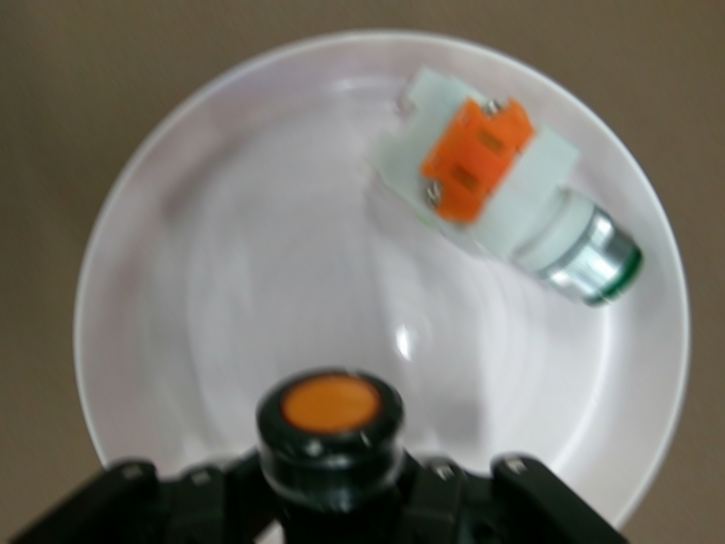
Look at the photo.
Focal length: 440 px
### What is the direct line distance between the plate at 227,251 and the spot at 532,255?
That's roughly 3.7 inches.

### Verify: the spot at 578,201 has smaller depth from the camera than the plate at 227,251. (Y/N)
Y

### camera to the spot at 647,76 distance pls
Somewhere near 5.7 inches.

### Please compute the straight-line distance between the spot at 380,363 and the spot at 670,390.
3.6 inches or so.

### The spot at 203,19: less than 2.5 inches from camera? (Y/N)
N

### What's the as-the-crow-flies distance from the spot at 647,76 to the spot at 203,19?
About 5.8 inches apart.

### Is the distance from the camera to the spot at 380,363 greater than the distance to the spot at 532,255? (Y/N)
Y

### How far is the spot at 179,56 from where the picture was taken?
It's roughly 5.5 inches from the lens.

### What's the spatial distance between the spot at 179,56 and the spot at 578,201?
Estimated: 5.1 inches.

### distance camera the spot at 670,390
Roughly 5.4 inches from the viewpoint.

